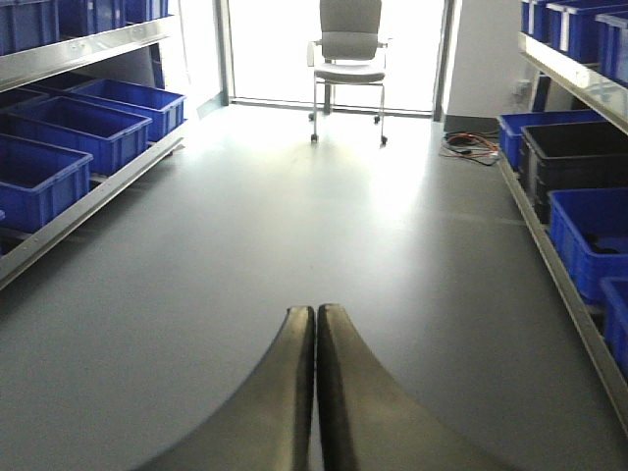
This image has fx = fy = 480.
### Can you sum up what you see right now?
I see a room with a smooth grey floor, metal shelves of mostly blue bins on both sides, a pale chair by a bright glass area at the far end, and a dark two-part object poking in from the bottom that is probably my gripper.

### depth of the office chair @ (x=348, y=49)
Measure in cm.
330 cm.

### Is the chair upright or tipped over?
The chair is upright.

### what is distance of the surface at (x=452, y=236) to the camera
Measure in cm.
207 cm.

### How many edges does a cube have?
A cube has 12 edges.

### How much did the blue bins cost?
I can't tell what the bins cost just by looking at them.

